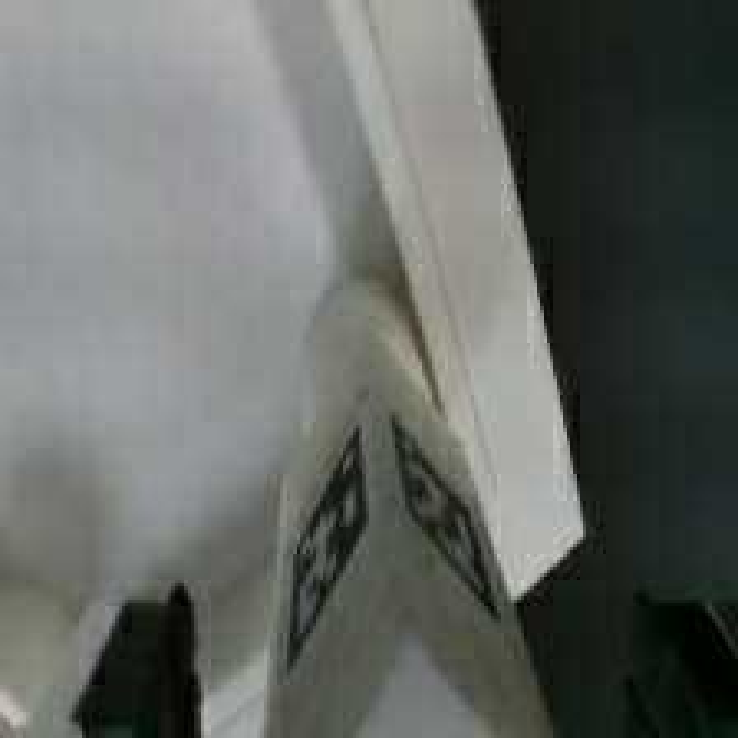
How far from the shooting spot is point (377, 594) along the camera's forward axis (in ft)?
0.214

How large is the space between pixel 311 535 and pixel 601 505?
12.6cm

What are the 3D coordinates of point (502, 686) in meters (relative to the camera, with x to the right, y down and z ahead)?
(0.017, 0.024, 0.068)

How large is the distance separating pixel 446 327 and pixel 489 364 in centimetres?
1.3

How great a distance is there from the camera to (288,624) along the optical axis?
8.4 centimetres

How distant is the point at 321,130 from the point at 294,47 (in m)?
0.013

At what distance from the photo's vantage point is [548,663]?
0.191 metres

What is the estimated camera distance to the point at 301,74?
0.135 metres

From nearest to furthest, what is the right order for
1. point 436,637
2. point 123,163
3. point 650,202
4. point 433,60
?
1. point 436,637
2. point 433,60
3. point 123,163
4. point 650,202

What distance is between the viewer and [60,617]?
0.158 m

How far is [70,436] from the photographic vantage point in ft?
0.485

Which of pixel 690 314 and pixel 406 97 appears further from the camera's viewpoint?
pixel 690 314

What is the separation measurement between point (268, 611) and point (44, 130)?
9.2cm

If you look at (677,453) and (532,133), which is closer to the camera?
(532,133)

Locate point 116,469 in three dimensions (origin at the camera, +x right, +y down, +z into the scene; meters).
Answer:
(-0.075, 0.017, 0.152)

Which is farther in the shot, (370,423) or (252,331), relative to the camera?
(252,331)

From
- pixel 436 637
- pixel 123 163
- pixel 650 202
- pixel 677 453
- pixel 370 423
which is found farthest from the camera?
pixel 677 453

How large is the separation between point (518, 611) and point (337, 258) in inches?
3.84

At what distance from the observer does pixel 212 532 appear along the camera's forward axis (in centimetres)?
16.0

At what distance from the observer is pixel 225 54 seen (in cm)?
13.2

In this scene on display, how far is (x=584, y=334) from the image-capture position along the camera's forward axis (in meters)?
0.165

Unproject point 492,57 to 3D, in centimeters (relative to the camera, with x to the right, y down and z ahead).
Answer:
(3.2, -4.7, 14.3)
